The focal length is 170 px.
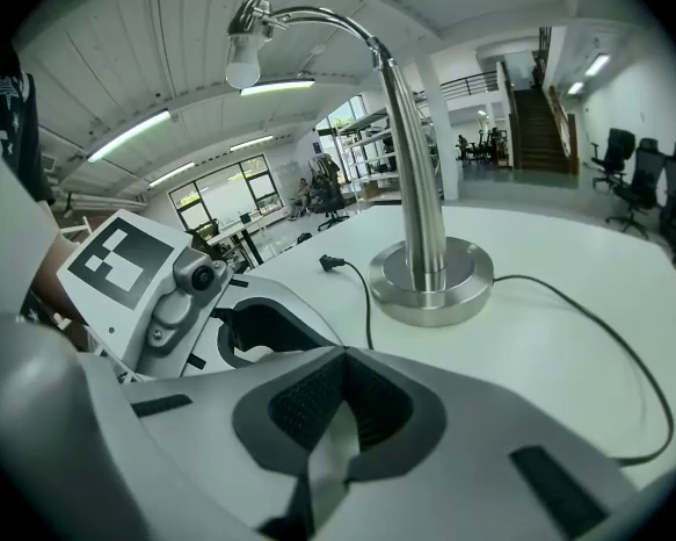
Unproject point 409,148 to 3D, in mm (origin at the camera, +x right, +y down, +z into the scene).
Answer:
(61, -104, 124)

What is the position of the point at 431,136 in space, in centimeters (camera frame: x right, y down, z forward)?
(159.5, -228.4, 231.2)

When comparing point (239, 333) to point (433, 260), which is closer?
point (239, 333)

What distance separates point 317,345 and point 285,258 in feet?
1.092

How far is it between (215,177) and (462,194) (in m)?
7.026

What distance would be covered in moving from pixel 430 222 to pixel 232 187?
6.845 m

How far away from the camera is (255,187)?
547.3 cm

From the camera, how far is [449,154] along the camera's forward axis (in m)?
2.215

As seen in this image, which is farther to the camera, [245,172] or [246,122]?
[245,172]

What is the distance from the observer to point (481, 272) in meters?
0.149

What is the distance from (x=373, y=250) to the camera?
0.325 meters

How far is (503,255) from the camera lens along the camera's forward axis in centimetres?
19.2

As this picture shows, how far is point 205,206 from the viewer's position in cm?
501.9

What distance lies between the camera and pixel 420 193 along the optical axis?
14.3 centimetres

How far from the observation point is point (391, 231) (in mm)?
374

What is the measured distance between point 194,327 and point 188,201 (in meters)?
7.234

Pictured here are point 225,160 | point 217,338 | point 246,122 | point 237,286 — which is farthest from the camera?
point 225,160
